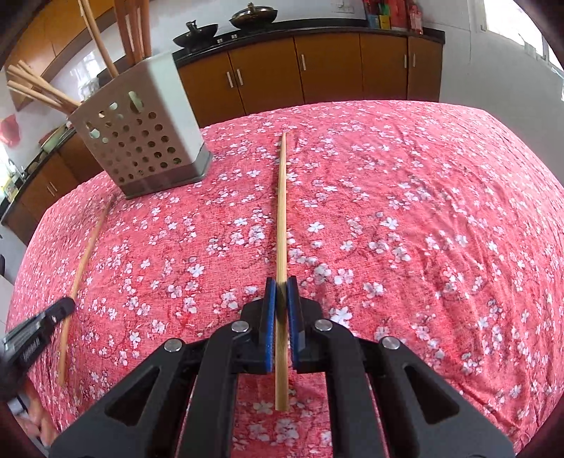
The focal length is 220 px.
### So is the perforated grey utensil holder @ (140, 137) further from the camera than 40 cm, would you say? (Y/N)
N

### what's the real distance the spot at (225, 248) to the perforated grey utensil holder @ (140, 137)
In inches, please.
They're about 5.5 in apart.

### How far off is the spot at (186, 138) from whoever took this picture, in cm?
Around 18.3 cm.

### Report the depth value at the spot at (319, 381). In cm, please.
9.0 cm, roughly.

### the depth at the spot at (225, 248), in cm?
It's about 15.4 cm away.

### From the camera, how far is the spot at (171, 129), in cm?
That's 16.6 cm.

